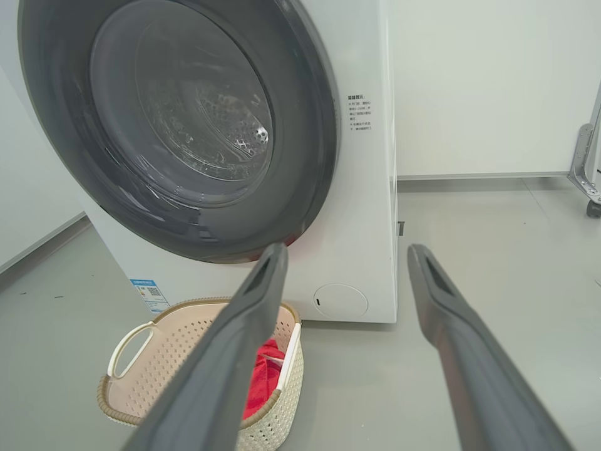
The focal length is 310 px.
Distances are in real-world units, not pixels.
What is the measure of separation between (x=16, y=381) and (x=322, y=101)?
85.4 centimetres

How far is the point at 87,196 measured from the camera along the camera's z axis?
576 millimetres

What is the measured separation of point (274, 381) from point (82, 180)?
1.420ft

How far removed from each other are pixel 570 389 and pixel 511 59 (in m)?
0.77

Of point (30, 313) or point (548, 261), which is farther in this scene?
point (30, 313)

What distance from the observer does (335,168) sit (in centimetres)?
41.9

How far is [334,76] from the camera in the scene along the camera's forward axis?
357 millimetres

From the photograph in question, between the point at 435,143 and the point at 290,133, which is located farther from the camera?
the point at 435,143

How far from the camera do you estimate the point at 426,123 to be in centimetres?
89.1

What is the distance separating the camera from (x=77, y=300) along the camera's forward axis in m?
0.88

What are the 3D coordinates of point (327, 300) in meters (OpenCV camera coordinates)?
(0.050, 0.140, 0.573)

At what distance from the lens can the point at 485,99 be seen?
2.633 feet

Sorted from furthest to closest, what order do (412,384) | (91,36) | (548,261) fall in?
(548,261) > (412,384) > (91,36)

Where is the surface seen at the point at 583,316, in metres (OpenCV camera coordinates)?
(0.542, 0.176, 0.522)

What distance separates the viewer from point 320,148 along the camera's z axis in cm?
36.6

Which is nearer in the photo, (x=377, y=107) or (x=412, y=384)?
(x=377, y=107)

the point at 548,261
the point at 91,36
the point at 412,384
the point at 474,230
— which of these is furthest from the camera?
the point at 474,230

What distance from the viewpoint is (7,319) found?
2.863 feet

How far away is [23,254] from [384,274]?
1.11 m

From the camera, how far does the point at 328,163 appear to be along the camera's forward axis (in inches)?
14.71

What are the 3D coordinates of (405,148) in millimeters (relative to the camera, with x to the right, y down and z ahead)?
(339, -247, 957)

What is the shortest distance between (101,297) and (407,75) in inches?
40.86

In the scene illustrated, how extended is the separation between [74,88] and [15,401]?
626mm
